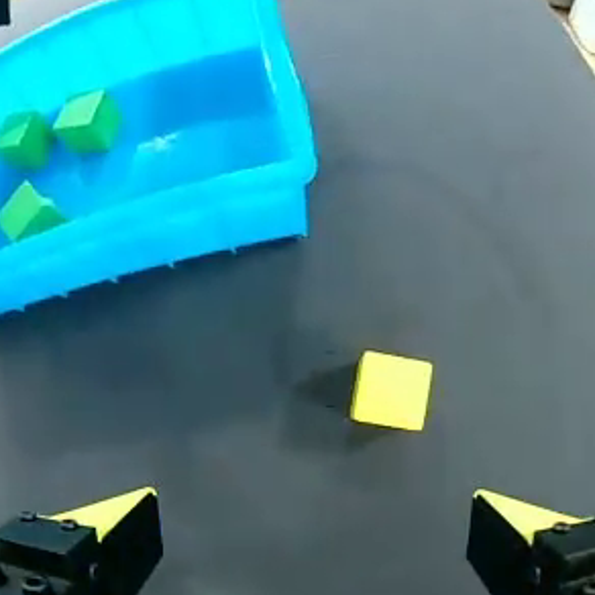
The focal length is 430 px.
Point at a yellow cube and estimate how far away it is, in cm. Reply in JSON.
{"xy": [390, 394], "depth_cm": 17.8}
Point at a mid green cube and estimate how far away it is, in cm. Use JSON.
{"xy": [23, 137], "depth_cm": 20.2}
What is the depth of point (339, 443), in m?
0.205
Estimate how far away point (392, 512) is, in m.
0.199
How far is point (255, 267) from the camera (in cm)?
22.1
